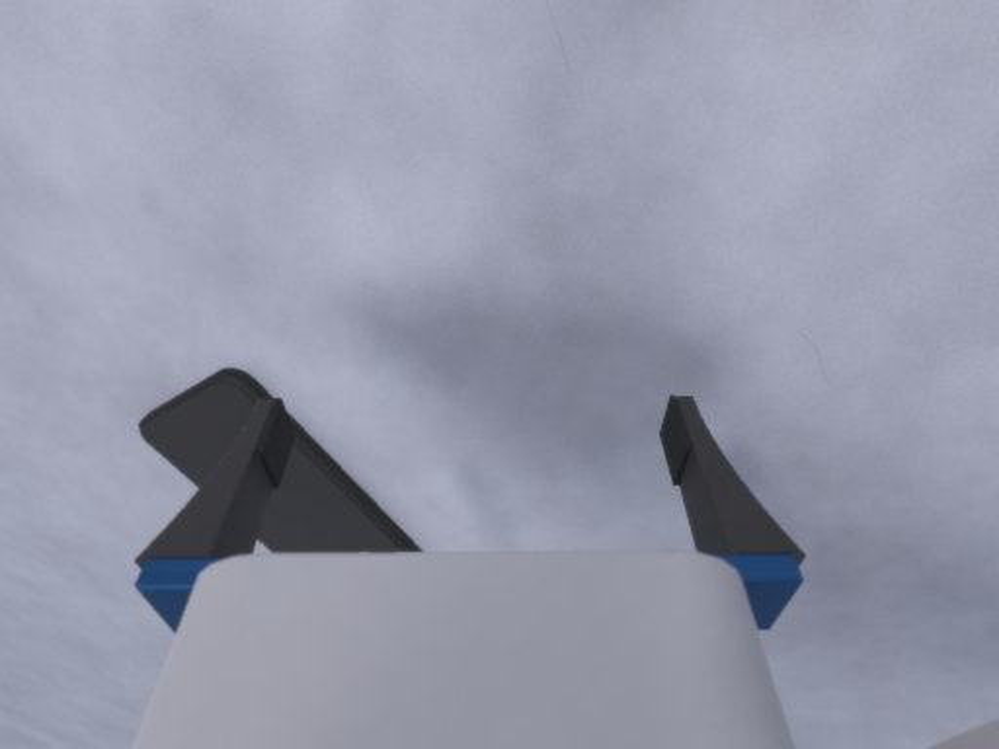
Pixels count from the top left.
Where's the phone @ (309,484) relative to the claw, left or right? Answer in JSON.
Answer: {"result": "left"}
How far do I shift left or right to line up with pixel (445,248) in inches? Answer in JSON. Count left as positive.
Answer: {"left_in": 0.4}
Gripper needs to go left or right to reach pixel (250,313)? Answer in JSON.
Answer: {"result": "left"}
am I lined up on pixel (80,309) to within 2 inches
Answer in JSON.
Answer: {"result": false}
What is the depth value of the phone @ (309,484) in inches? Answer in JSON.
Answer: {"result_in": 9.9}
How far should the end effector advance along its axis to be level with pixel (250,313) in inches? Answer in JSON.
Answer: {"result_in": 2.8}
